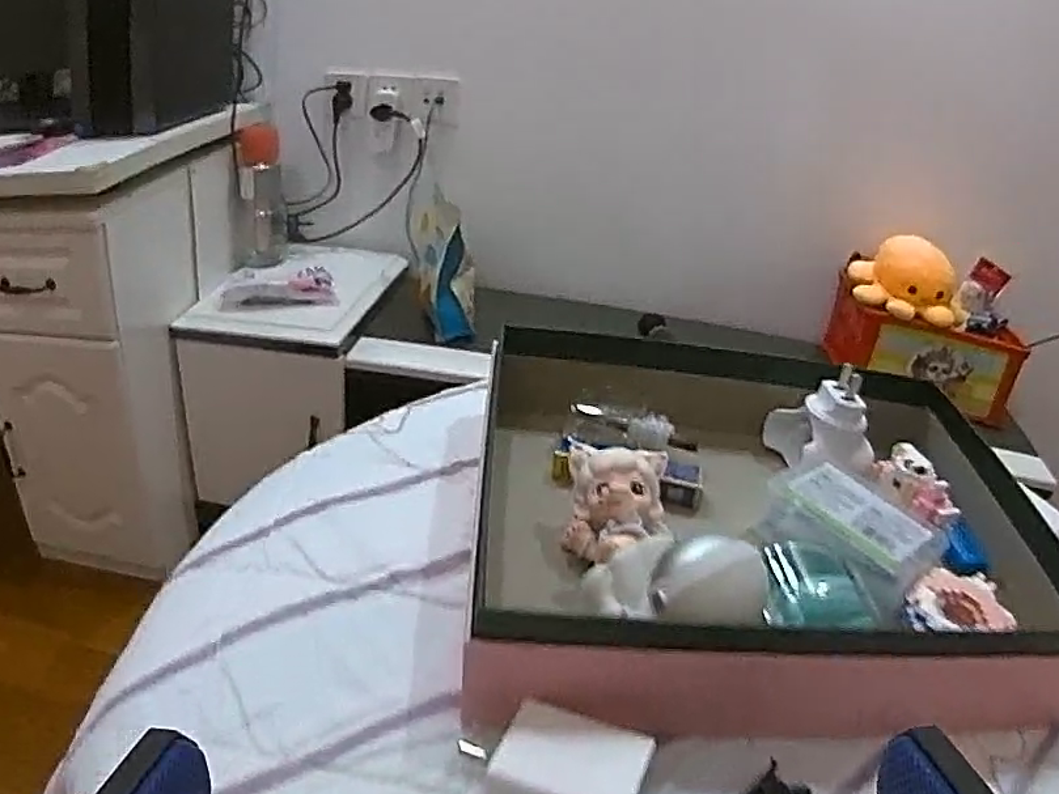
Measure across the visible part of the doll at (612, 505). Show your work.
Physical size: about 4.1 cm
Edges: (573, 503), (663, 509)
Apparent size = sqrt((663 - 573)^2 + (509 - 503)^2) = 90 px
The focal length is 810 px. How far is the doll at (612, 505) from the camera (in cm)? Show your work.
Depth = focal length * physical size / apparent size = 810 * 4.1 / 90 = 36.9 cm
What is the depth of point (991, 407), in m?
1.244
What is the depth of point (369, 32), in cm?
122.4
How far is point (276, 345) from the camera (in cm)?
116.9
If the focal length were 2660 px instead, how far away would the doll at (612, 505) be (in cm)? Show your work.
Depth = focal length * physical size / apparent size = 2660 * 4.1 / 90 = 121.2 cm
